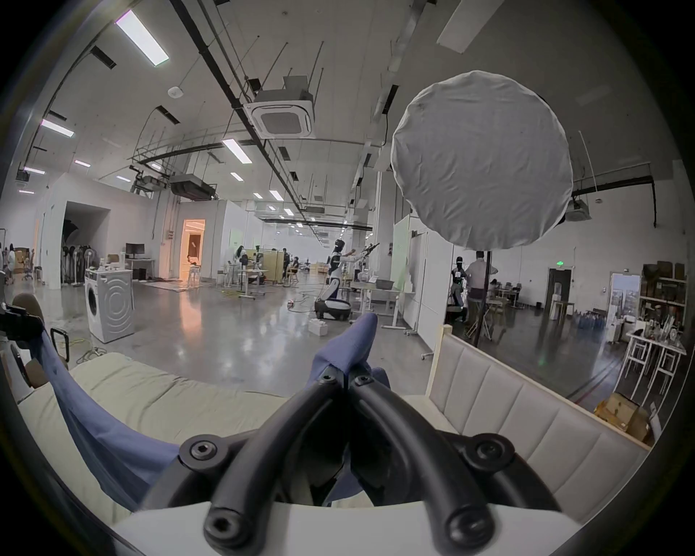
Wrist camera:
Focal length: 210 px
padded headboard pixel ... x=507, y=406
the point at x=296, y=190 z distance from camera ... 7.59 meters.
